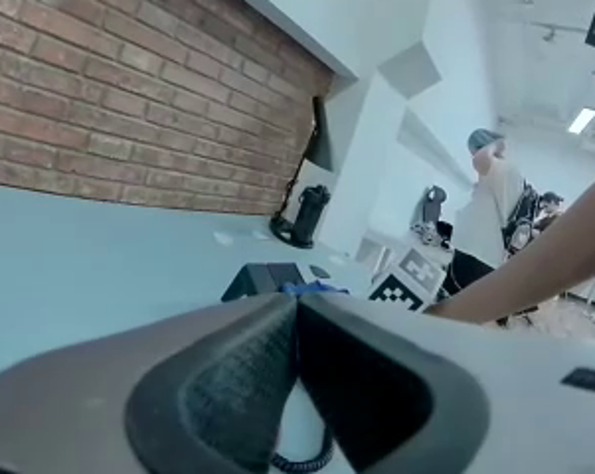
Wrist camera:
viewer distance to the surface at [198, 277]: 24 inches
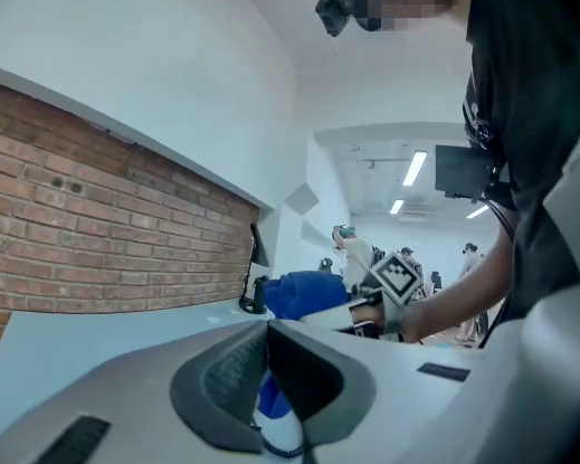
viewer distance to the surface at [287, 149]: 50 inches
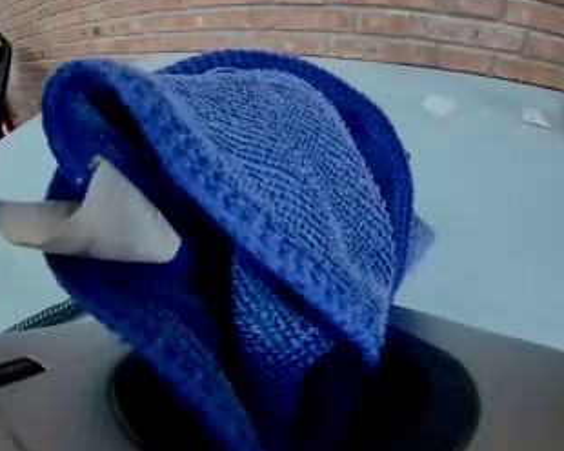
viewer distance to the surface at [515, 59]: 14 inches
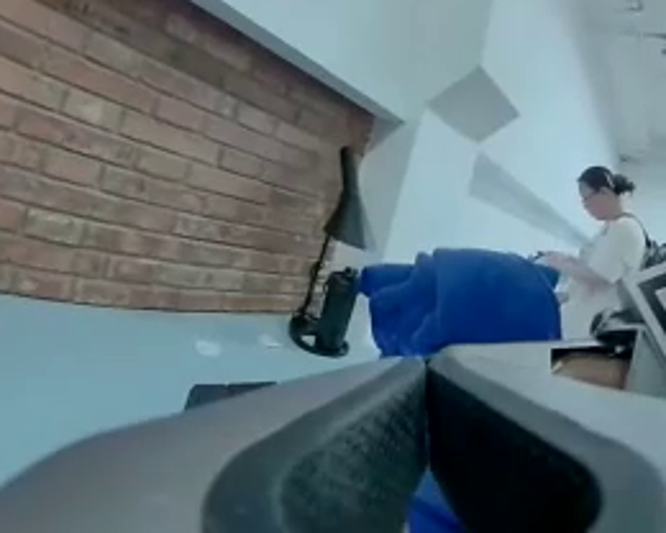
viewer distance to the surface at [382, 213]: 45 inches
